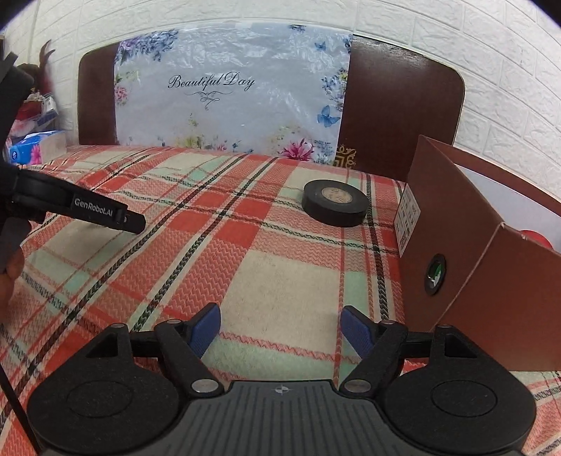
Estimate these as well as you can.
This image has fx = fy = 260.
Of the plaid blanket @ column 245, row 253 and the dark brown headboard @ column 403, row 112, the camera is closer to the plaid blanket.
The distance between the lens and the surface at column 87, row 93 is 390 mm.
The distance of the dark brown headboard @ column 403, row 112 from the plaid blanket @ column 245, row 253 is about 345 mm.
